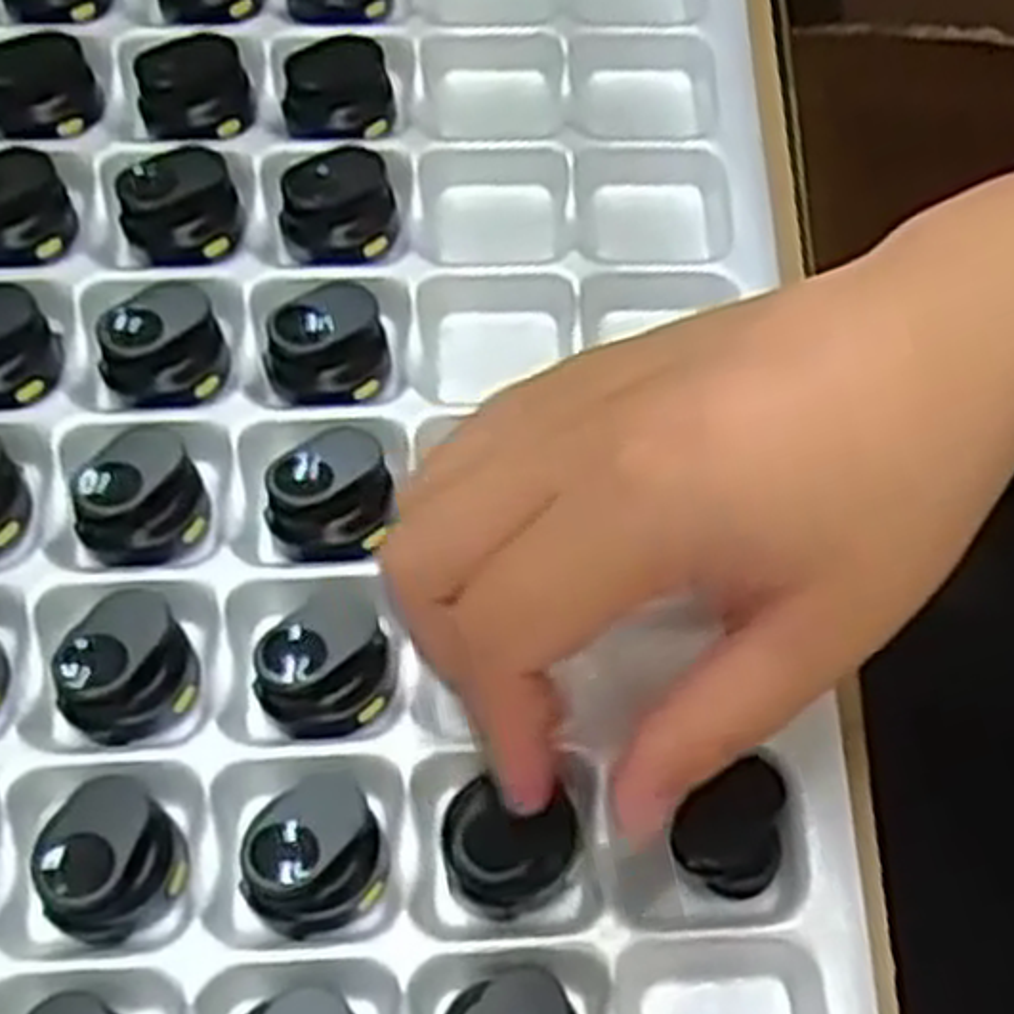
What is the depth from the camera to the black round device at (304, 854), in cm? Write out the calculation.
Edges: (315, 773), (314, 933)
Real size parallel to the image plane ~ 3.3 cm
Apparent size = sqrt((315 - 314)**2 + (933 - 773)**2) = 160 px
Focal length ~ 1450 px
Distance = focal length * real size / apparent size = 1450 * 3.3 / 160 = 29.9 cm
